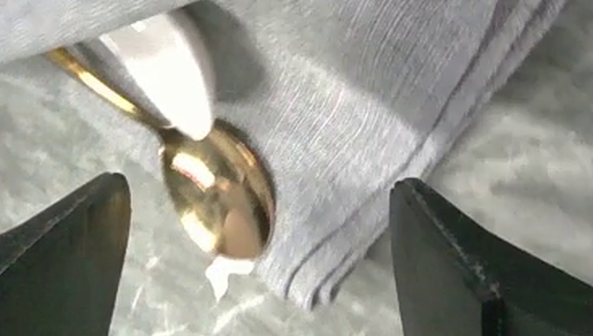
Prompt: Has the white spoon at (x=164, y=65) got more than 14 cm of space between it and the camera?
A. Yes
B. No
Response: A.

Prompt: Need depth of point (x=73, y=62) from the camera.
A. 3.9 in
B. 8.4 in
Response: B.

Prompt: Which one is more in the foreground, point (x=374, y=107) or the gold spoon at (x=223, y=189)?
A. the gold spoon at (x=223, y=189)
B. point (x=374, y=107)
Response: B.

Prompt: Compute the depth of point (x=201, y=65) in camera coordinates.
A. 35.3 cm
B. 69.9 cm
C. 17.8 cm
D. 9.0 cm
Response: C.

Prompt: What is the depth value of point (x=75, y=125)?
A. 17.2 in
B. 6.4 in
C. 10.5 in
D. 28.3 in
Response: C.

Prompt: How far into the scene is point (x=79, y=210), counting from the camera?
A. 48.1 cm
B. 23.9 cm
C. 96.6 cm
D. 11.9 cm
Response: D.

